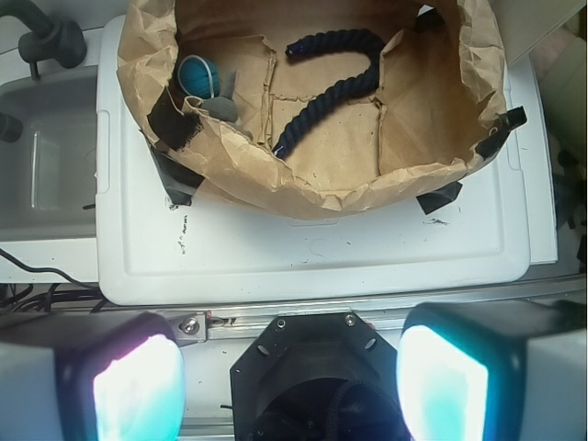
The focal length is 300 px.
### How far do you reckon the grey tub at (46, 156) is from the white lid at (322, 252) (cm)?
33.0 cm

### How far do you reckon the spot at (476, 179) is from the bag at (303, 188) (cm)?
22.2 cm

### How far do you reckon the spot at (107, 224) is from the spot at (488, 63) (cm)?
33.3 cm

### How far do you reckon the spot at (491, 141) is from the spot at (84, 46) (cm)?
38.8 cm

### How far do you reckon the spot at (347, 96) is from the spot at (476, 105) (cm)?
11.6 cm

### Find the difference in distance from the camera, the white lid at (322, 252) versus the bag at (303, 188). (in cm)
12.5 cm

### What's the z-distance of the spot at (347, 96) from the camera (cm)?
27.8 cm

